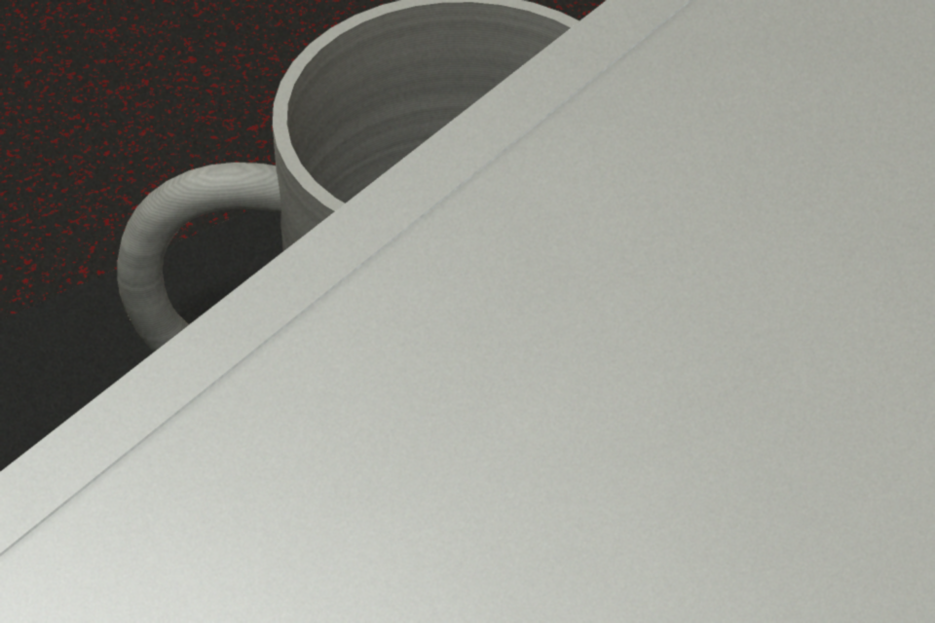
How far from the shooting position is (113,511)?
0.263 meters

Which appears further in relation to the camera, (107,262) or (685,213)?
(107,262)

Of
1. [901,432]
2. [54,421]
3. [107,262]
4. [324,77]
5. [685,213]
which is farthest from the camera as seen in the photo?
[107,262]

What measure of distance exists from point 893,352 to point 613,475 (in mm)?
40

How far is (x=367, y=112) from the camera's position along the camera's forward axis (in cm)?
52.1

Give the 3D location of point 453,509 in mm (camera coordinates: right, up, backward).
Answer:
(-2, -23, -263)

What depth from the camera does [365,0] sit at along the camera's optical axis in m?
1.633

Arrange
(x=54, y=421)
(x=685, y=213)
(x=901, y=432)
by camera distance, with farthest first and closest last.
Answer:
(x=54, y=421)
(x=685, y=213)
(x=901, y=432)

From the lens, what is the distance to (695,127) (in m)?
0.308

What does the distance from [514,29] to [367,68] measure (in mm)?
34

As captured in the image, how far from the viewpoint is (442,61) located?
1.703 feet

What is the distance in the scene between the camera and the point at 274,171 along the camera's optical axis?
0.488 m

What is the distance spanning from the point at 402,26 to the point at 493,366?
242 millimetres

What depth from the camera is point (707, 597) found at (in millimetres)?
254

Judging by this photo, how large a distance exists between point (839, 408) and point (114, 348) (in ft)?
1.050

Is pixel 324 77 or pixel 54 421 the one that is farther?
pixel 54 421

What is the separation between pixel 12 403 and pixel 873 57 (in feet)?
0.961

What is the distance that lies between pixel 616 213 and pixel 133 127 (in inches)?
50.07

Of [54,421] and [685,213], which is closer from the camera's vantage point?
[685,213]

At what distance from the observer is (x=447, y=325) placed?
28.3 centimetres

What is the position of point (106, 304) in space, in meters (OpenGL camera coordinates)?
(-0.090, 0.002, -0.576)

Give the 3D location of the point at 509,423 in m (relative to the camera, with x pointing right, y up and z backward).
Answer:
(0.005, -0.013, -0.272)

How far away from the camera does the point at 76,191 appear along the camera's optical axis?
1497 mm
